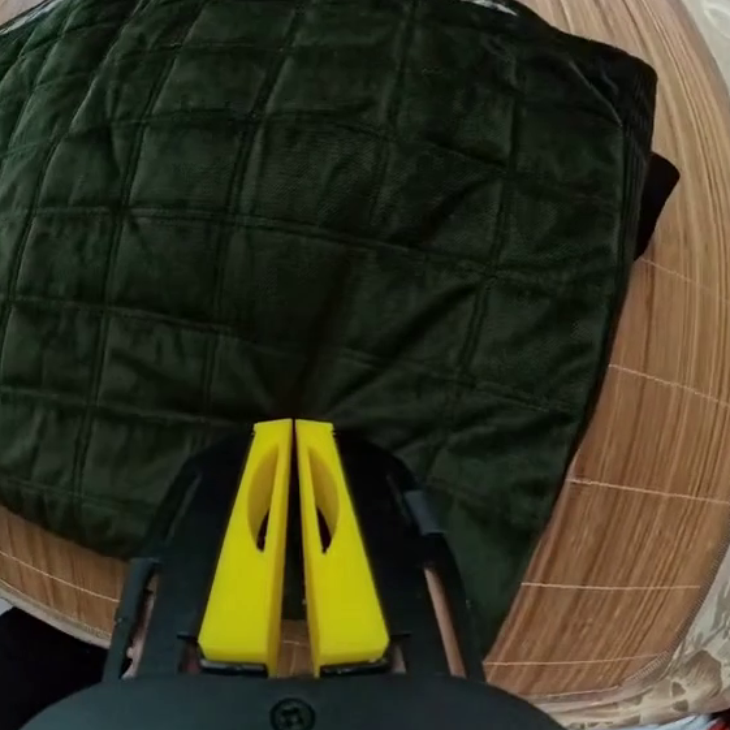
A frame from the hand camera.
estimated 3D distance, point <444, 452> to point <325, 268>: 9 centimetres
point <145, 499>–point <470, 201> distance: 19 centimetres
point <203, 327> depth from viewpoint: 13 centimetres
